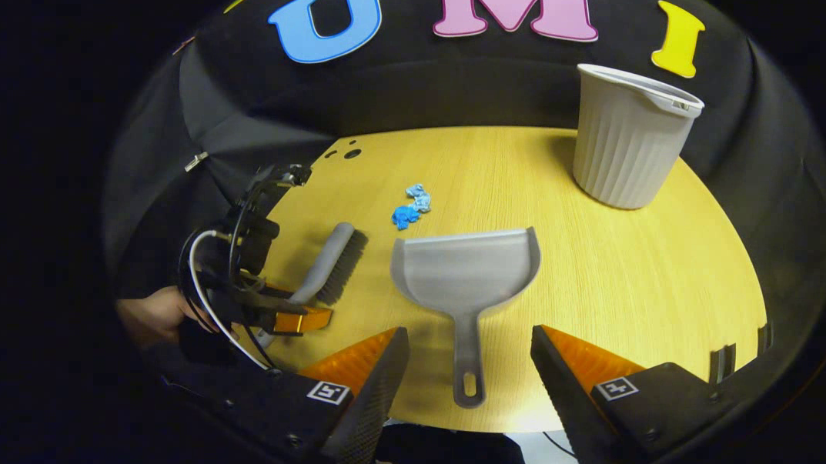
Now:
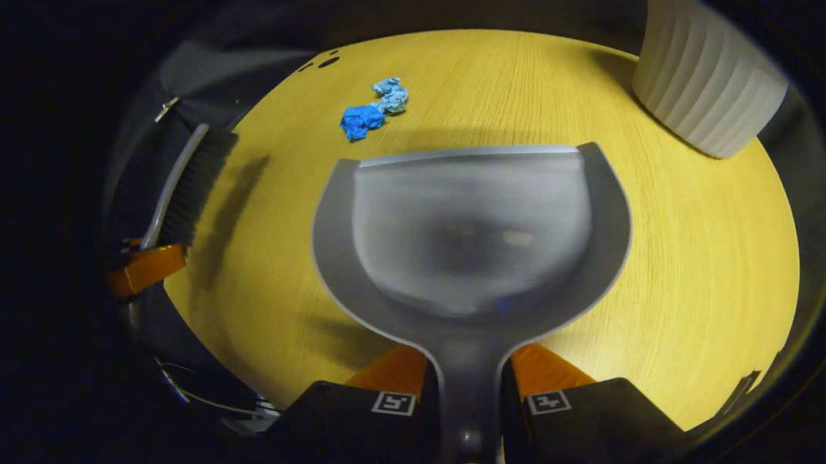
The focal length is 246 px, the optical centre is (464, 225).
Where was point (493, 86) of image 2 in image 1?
[481, 189]
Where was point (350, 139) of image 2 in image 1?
[399, 228]
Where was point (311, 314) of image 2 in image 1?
[388, 327]
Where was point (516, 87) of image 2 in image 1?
[495, 188]
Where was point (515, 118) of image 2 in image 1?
[495, 211]
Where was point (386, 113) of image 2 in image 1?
[419, 212]
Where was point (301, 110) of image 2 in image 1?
[347, 199]
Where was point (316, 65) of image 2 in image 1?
[342, 155]
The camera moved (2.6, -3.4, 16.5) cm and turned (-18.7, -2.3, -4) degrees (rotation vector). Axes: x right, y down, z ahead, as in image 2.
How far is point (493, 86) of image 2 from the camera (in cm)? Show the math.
In image 1: (481, 189)
Lens distortion: too large to triangulate
Estimated depth ≈ 23.7 cm
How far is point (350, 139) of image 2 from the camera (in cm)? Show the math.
In image 1: (399, 228)
Lens distortion: too large to triangulate
Estimated depth ≈ 21.7 cm
